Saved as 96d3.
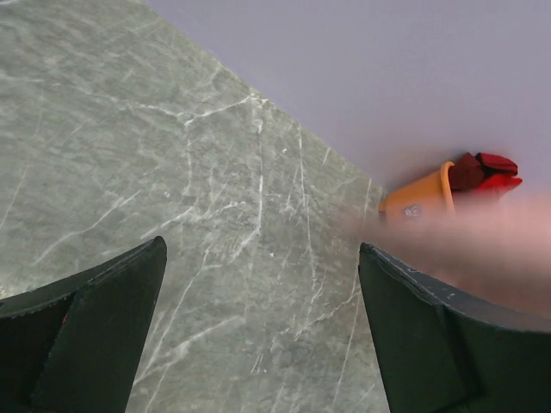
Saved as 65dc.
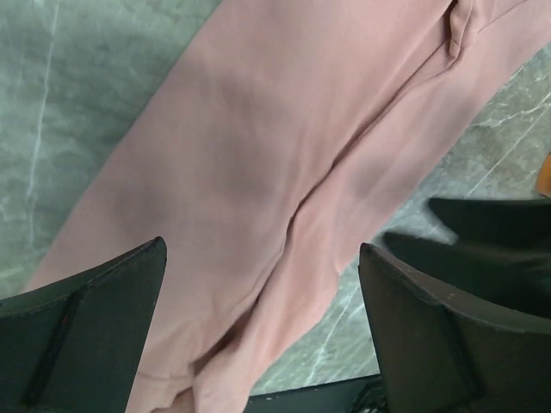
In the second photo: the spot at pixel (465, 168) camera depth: 34.6cm
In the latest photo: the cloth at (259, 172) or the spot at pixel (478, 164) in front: the cloth at (259, 172)
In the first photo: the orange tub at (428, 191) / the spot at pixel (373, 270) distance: 62.1cm
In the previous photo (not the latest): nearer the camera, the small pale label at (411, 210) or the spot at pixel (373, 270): the spot at pixel (373, 270)
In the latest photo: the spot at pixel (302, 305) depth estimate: 30.9cm
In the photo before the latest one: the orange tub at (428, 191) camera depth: 68.1cm
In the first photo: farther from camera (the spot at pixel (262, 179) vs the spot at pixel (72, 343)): the spot at pixel (262, 179)
